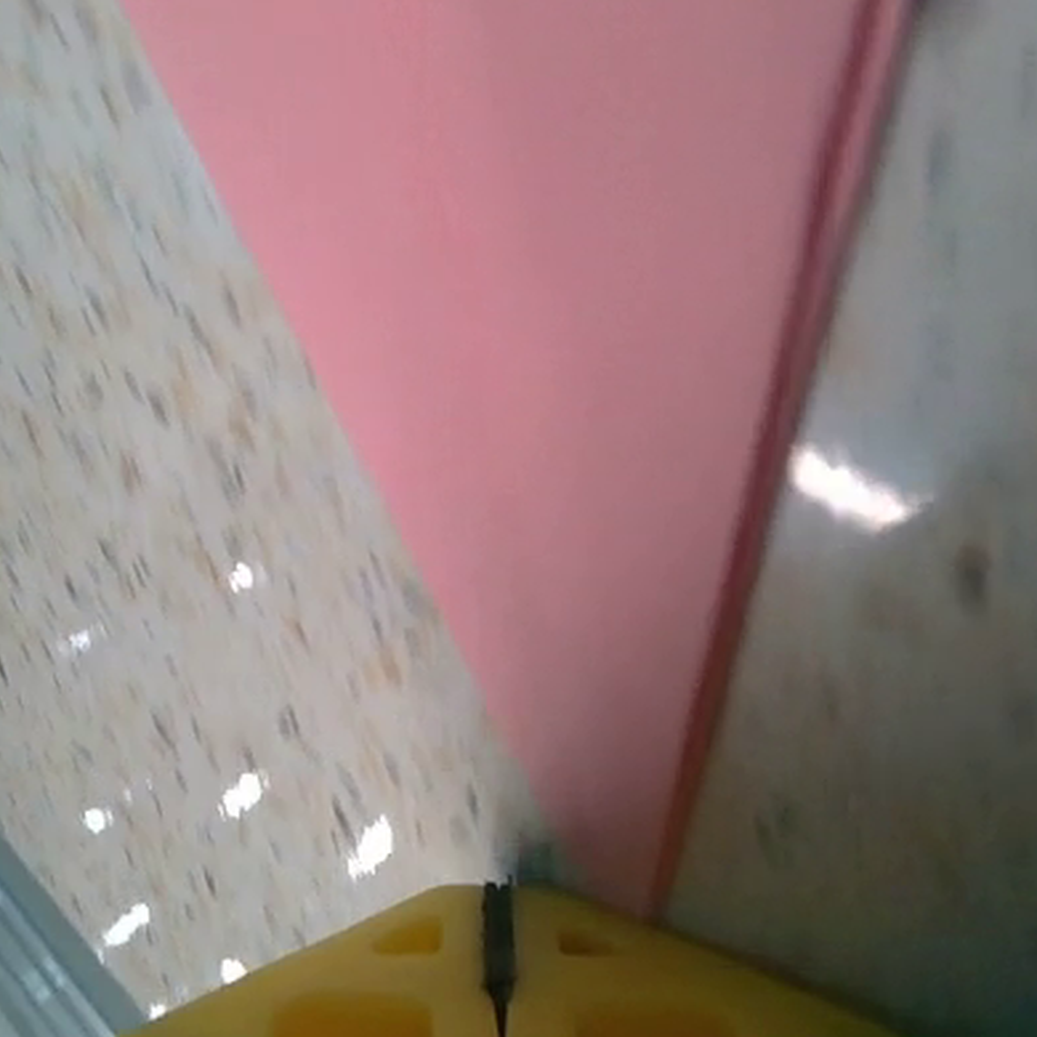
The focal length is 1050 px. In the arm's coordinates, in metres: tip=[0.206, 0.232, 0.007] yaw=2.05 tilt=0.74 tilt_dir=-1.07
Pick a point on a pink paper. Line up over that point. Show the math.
Pink paper: pixel (535, 152)
Spot straight below the gripper: (524, 926)
Gap right in the picture ≈ 0.003 m
Gap up in the picture ≈ 0.066 m
Picture right, in the arm's axes = (cos(yaw), sin(yaw)) = (cos(2.05), sin(2.05)) = (-0.461, 0.887)
Picture up, in the arm's axes = (-sin(yaw), cos(yaw)) = (-0.887, -0.461)
Move = gap right × picture right + gap up × picture up = 0.003 × (-0.461, 0.887) + 0.066 × (-0.887, -0.461) = (-0.060, -0.028) m
Target = tip + move = (0.206, 0.232) + (-0.060, -0.028) = (0.146, 0.204) m
Length of the move = √((-0.060)² + (-0.028)²) = 0.066 m
Lined up to begin with (within 0.02 m)? 0.066 ≥ 0.02, so no
